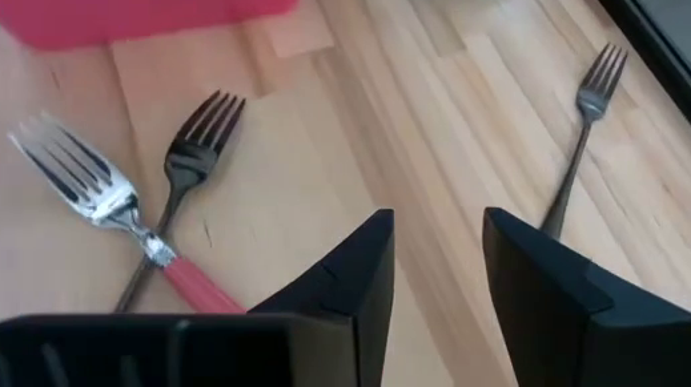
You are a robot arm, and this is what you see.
Prompt: Which horizontal direction in the frame should the gripper slide to line up with the red-handled fork at (97, 198)?
Response: left

Prompt: Which way should the gripper move sideways to line up with the dark fork at (200, 140), left or right?
Response: left

